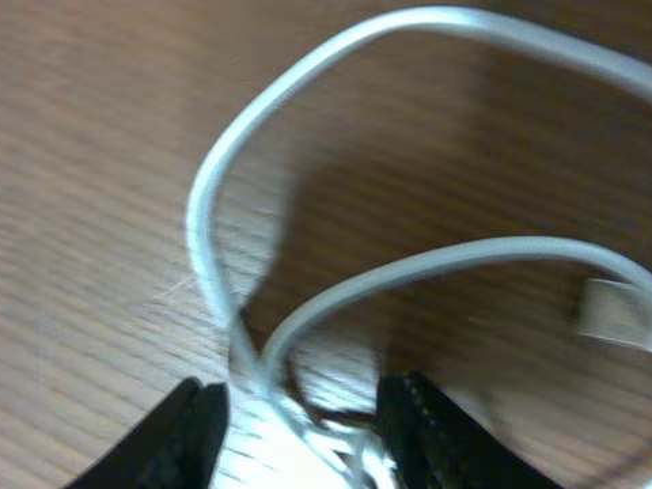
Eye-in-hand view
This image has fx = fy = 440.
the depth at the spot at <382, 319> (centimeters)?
approx. 10.0 cm

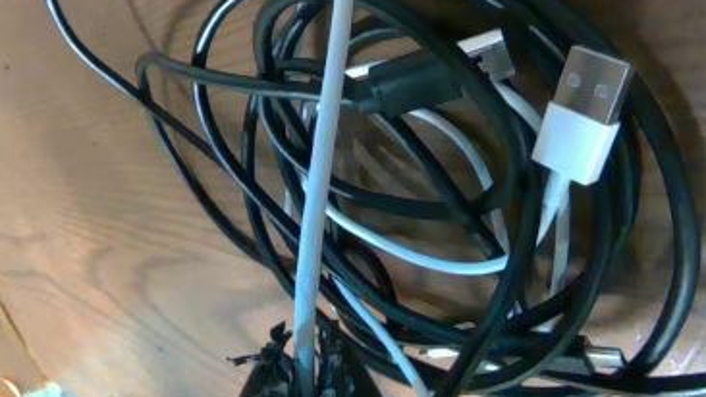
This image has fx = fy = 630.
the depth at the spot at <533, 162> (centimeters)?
approx. 13.9 cm

